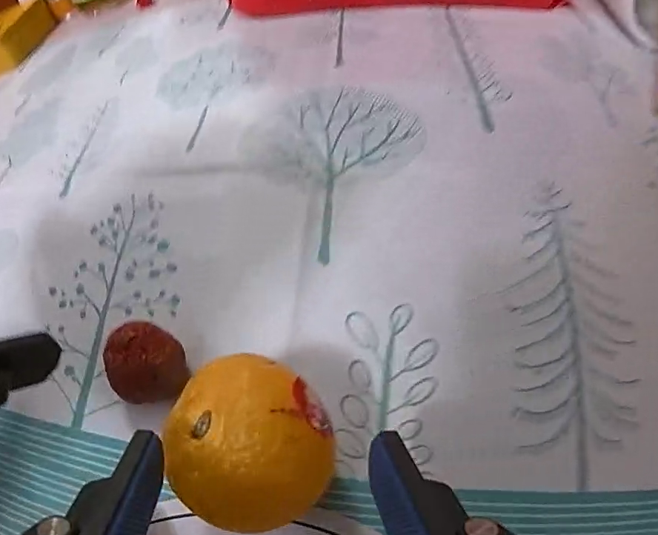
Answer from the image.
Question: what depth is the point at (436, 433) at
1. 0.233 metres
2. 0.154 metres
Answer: 2.

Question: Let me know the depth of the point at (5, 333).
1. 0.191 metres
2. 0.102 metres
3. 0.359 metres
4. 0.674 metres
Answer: 1.

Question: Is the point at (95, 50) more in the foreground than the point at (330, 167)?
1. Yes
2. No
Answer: 2.

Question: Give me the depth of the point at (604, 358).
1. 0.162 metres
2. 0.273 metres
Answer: 1.

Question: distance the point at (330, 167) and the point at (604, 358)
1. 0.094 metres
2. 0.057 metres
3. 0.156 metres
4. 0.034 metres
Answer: 3.

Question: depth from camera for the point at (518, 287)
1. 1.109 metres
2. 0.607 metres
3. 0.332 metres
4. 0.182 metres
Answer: 4.

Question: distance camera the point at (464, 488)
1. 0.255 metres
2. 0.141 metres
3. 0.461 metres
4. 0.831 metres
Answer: 2.

